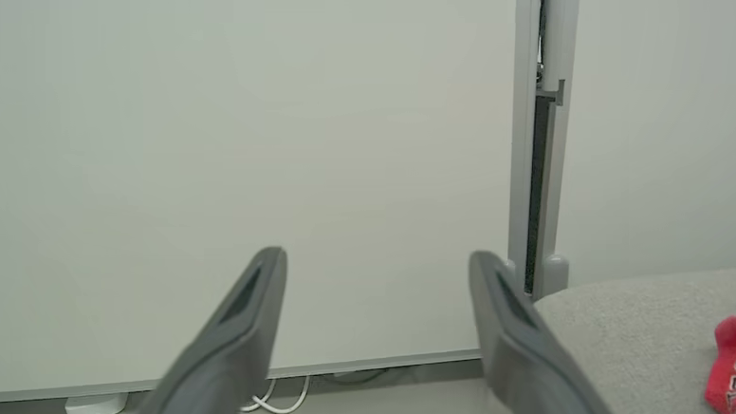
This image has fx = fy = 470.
Query: What depth does the camera see the spot at pixel (382, 102) at?
(A) 306 millimetres (B) 150 millimetres (C) 623 millimetres (D) 1269 millimetres
Result: C
Query: Distance from camera: which is greater, the spot at pixel (690, 357) or the spot at pixel (319, 283)?
(A) the spot at pixel (319, 283) (B) the spot at pixel (690, 357)
Result: A
Query: From the camera's point of view, which is nearer: the spot at pixel (10, 99) or the spot at pixel (411, 410)?
(A) the spot at pixel (10, 99) (B) the spot at pixel (411, 410)
Result: A
Query: Measure the spot at pixel (63, 330) to the spot at pixel (339, 386), straight line.
(A) 286 millimetres (B) 1209 millimetres (C) 748 millimetres (D) 463 millimetres
Result: D
